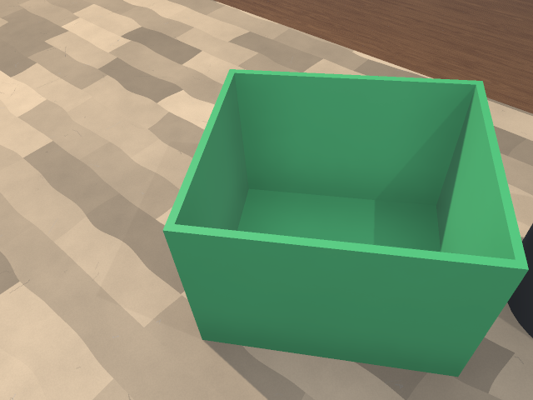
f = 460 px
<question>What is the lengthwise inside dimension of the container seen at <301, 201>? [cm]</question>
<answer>about 14 cm</answer>
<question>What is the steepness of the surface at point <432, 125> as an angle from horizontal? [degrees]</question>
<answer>about 90 degrees</answer>
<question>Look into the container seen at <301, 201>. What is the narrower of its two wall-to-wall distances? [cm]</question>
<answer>about 12 cm</answer>
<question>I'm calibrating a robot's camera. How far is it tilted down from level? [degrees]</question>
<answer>about 48 degrees</answer>
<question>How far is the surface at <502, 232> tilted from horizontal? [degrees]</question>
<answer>about 90 degrees</answer>
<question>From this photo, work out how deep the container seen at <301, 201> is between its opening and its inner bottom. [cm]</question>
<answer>about 10 cm</answer>
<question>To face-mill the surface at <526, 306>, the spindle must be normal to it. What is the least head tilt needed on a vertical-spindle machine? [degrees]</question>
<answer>about 90 degrees</answer>
